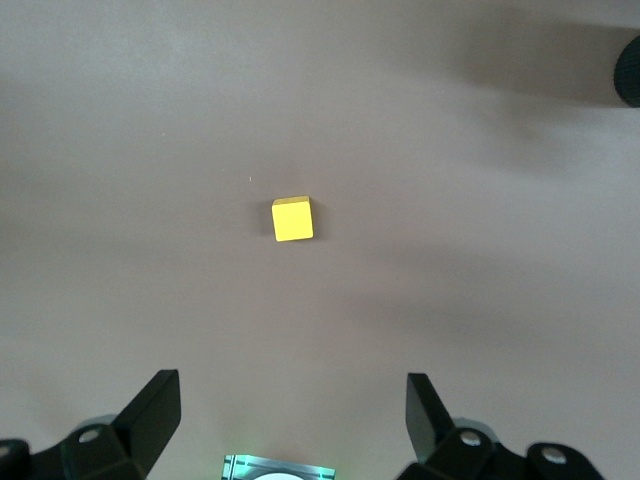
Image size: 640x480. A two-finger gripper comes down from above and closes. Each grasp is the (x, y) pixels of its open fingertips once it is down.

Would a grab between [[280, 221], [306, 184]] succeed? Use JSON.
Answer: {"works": false, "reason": "finger_hits_object"}

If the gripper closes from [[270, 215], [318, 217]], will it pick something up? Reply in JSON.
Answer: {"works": true}

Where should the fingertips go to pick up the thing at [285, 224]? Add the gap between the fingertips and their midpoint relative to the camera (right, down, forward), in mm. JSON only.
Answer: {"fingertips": [[269, 219], [319, 213]], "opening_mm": 69, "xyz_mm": [-39, -34, 536]}

